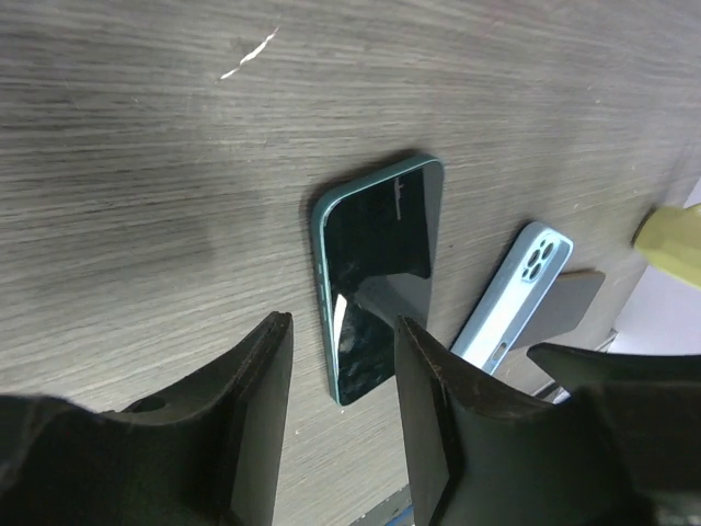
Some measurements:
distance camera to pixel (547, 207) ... 12.5 in.
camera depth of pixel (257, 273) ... 6.9 in.
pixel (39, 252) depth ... 4.7 in.
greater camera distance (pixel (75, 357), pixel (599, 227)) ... Pixel (599, 227).
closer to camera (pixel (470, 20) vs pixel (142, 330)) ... Pixel (142, 330).
